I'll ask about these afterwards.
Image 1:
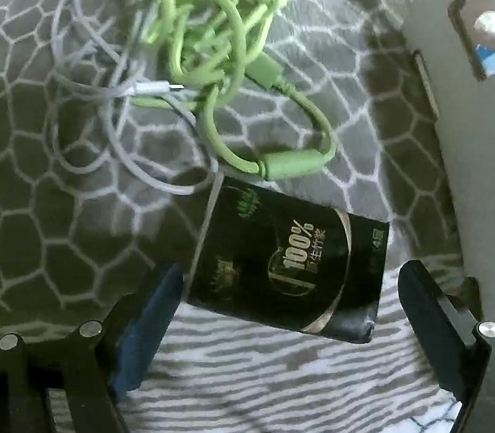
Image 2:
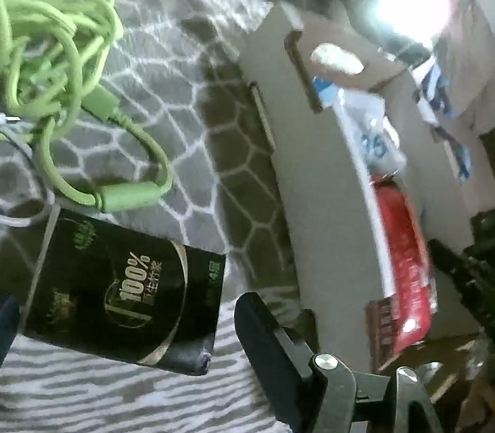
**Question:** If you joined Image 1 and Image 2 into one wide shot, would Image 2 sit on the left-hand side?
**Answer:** no

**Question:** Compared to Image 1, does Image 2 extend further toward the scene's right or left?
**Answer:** right

